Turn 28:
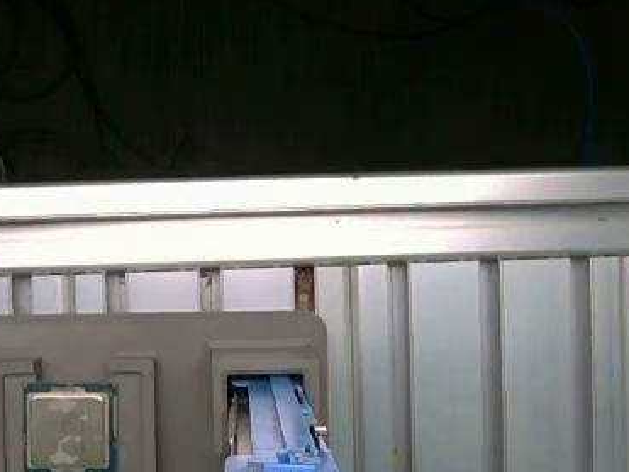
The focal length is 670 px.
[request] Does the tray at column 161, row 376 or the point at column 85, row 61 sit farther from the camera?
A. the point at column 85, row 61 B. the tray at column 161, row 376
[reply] A
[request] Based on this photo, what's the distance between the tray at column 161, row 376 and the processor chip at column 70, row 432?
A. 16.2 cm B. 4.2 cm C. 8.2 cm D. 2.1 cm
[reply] B
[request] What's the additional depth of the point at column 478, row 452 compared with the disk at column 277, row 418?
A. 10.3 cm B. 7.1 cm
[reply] A
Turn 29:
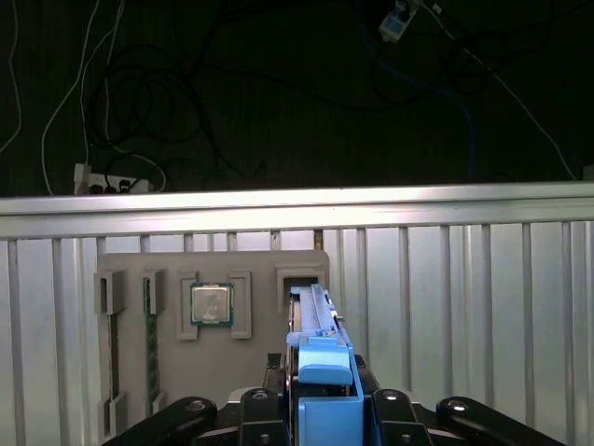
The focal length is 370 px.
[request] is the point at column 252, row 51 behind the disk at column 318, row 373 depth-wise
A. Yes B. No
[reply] A
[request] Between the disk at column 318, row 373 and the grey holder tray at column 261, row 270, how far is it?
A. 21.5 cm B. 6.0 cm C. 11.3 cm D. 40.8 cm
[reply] A
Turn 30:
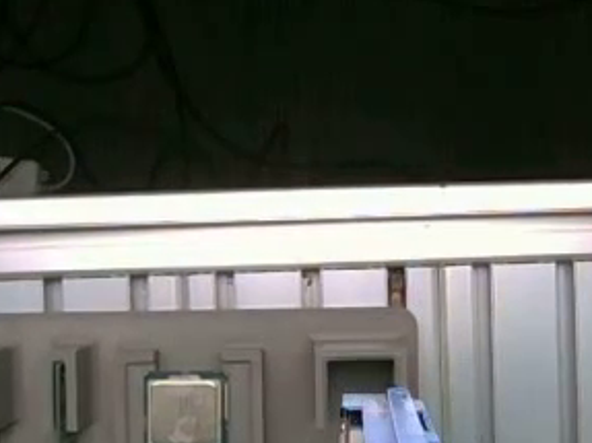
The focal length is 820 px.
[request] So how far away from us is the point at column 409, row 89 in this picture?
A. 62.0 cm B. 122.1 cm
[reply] B
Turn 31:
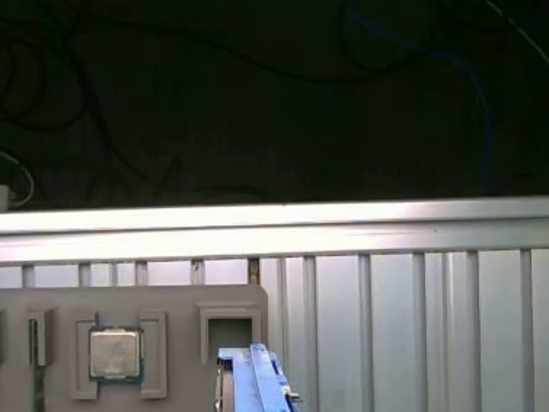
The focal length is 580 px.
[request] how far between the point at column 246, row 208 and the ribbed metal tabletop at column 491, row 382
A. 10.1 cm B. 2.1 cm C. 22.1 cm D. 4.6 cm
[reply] C
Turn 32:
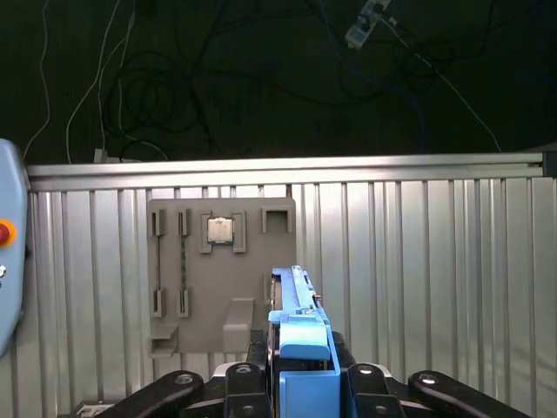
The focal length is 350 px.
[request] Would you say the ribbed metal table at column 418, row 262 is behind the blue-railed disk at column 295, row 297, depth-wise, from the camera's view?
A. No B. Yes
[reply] B
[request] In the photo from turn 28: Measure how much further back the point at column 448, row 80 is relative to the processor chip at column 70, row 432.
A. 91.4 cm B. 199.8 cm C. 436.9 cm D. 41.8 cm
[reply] A
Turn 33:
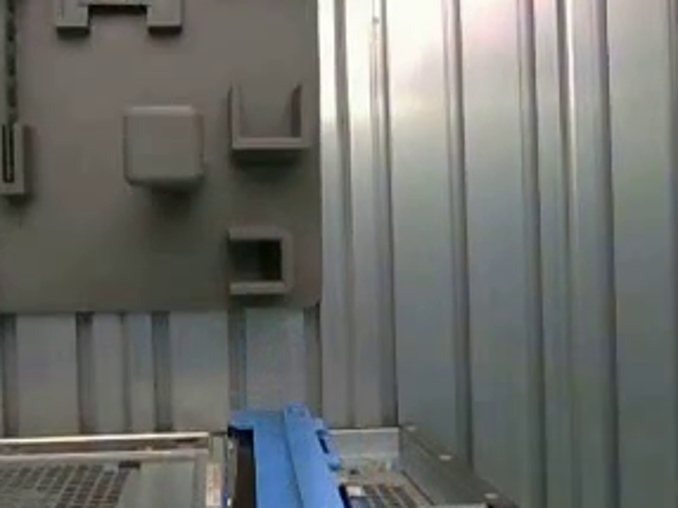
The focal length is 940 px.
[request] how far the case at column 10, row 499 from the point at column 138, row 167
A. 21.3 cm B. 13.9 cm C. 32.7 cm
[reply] B
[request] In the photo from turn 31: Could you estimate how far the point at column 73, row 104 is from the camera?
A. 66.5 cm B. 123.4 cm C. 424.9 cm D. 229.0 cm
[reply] B
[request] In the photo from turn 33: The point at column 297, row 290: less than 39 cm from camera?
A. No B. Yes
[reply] A
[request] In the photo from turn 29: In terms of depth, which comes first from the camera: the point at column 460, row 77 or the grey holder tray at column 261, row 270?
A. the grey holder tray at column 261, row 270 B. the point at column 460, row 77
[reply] A
